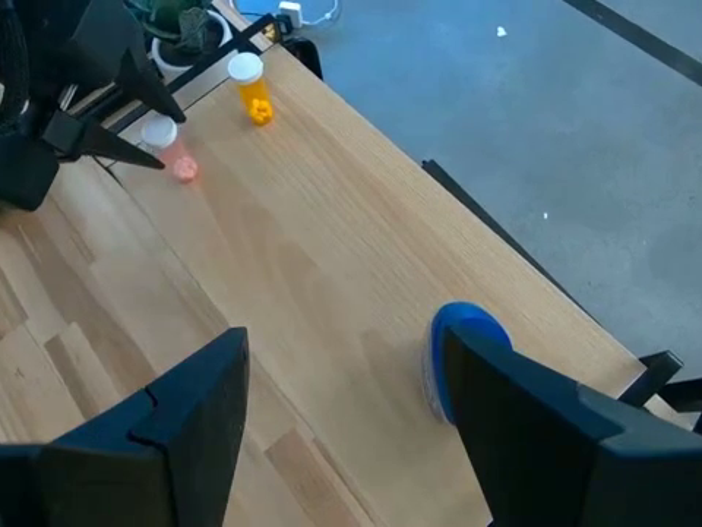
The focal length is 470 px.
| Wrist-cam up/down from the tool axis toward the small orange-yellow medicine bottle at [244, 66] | Up. |
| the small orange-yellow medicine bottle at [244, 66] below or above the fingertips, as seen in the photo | Above. |
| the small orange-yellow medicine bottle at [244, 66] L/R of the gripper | Left. |
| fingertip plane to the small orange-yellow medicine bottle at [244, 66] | 11.7 inches. |
